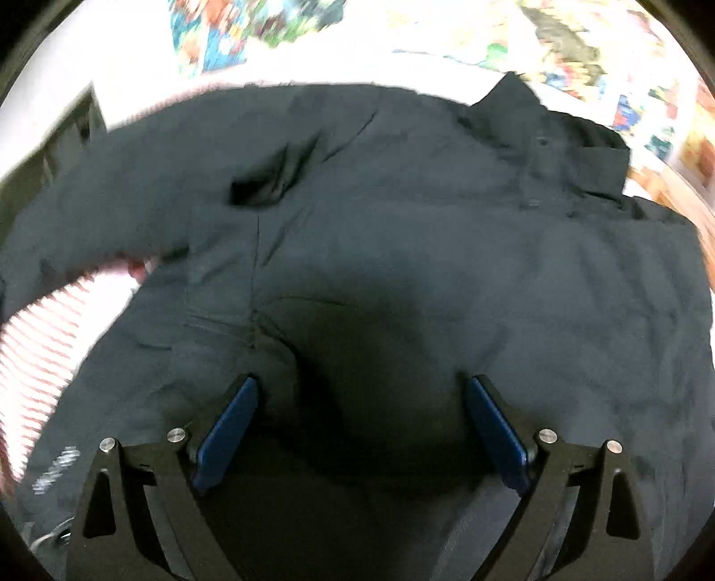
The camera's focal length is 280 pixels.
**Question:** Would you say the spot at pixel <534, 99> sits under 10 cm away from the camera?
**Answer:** No.

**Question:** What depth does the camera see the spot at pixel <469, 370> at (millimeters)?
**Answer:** 115 mm.

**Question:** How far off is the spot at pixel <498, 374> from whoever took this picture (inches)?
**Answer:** 4.4 in.

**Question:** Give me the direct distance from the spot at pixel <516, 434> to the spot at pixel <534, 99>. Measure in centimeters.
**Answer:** 37.9 cm.

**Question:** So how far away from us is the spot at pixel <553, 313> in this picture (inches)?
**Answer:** 4.7 in.

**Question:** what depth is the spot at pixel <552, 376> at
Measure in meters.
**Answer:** 0.109 m.

